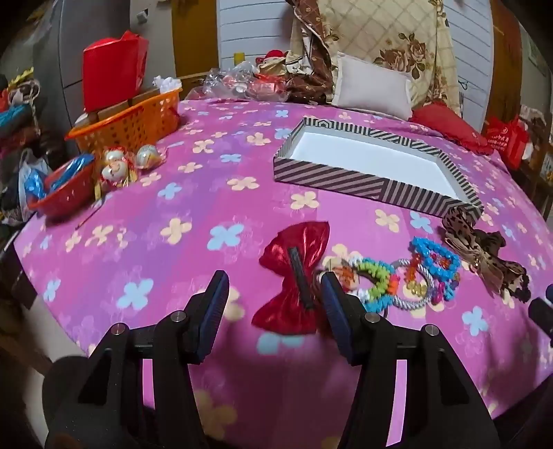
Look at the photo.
Q1. Estimate the camera's range to the spot at pixel column 310, row 97. In metres, please.
A1. 0.837 m

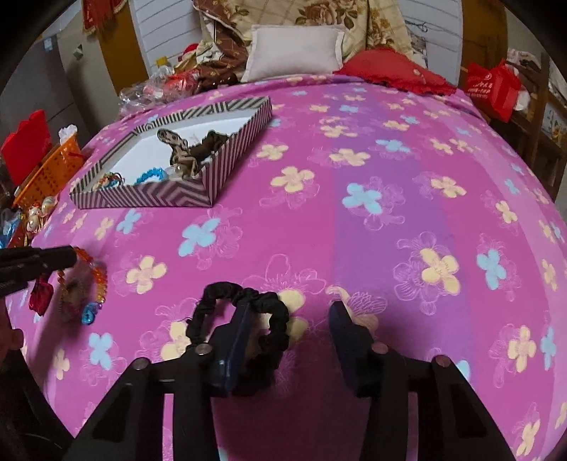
Q2. Estimate the camera's range to the spot at pixel column 446, row 352. In metres, please.
A2. 0.099 m

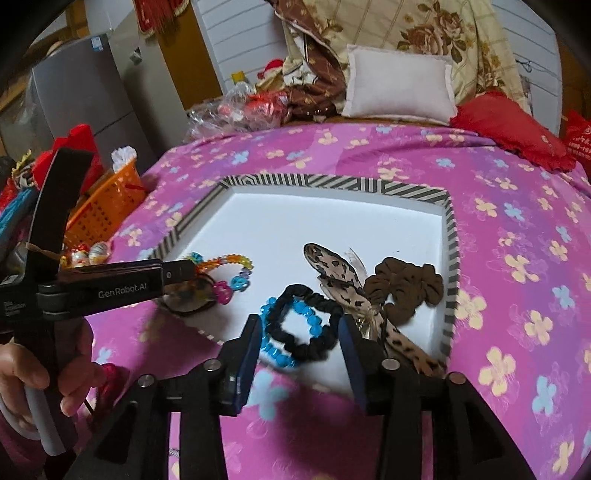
Q3. Estimate the camera's range to the spot at pixel column 448, row 347. In metres, please.
A3. 0.110 m

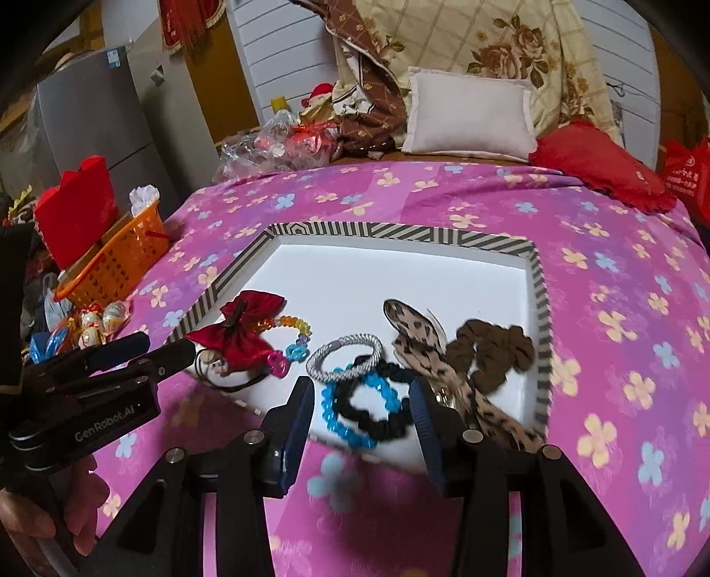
Q4. Estimate the camera's range to the spot at pixel column 469, row 164. In metres, please.
A4. 0.481 m

